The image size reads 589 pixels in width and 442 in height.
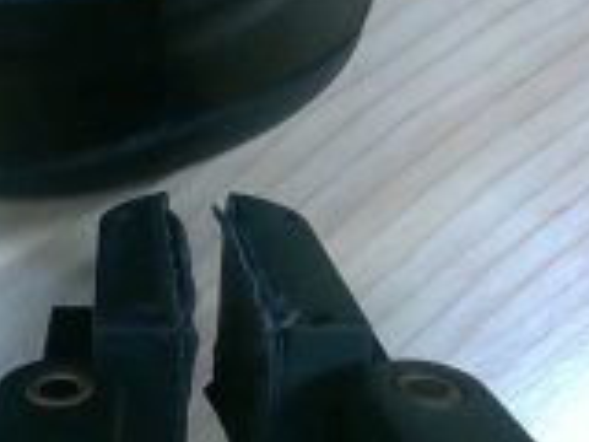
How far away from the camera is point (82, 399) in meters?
0.07

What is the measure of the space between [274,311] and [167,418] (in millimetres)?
15

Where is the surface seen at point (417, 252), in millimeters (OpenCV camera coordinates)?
(19, 5, 134)

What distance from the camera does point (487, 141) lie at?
141mm

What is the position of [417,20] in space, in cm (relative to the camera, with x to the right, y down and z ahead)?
(2.0, -3.5, 14.7)

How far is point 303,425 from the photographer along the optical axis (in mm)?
79

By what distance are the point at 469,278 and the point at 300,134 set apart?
1.39 inches

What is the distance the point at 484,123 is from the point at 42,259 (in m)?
0.08

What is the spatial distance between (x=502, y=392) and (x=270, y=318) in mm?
62

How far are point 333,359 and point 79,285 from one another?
2.31 inches

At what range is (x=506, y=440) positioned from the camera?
0.07 metres

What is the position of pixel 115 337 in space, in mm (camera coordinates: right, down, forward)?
(-17, 11, 74)

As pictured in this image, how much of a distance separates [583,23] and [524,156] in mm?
28

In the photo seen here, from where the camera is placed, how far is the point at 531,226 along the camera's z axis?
13.8 centimetres

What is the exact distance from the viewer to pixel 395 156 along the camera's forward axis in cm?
13.8

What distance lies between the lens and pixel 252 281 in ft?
0.28

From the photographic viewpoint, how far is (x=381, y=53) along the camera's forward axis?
14.4 centimetres

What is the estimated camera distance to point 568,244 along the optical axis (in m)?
0.14
